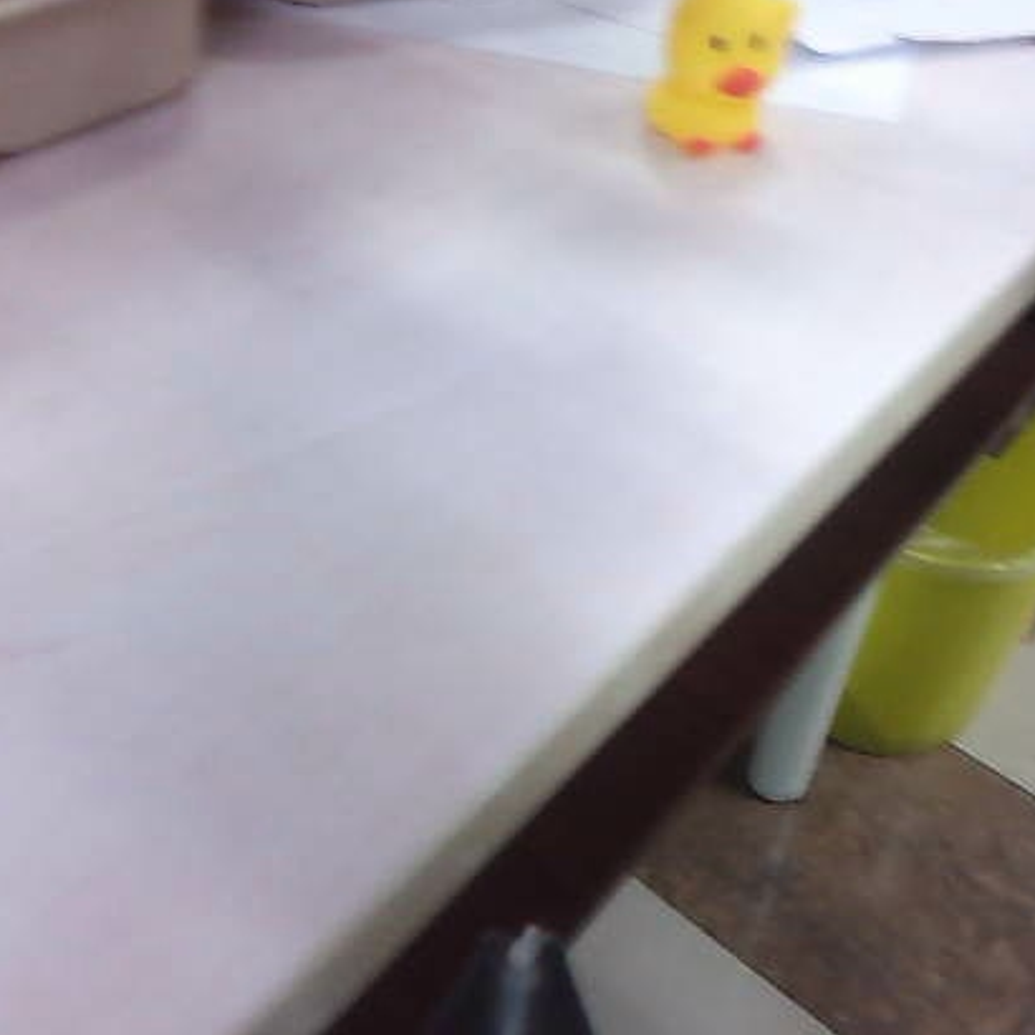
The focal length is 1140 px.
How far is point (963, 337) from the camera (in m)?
0.306
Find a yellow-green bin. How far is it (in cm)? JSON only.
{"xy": [973, 576], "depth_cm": 87.6}
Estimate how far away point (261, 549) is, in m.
0.234
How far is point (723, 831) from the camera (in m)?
0.990
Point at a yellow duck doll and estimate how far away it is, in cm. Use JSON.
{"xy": [730, 18], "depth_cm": 32.9}
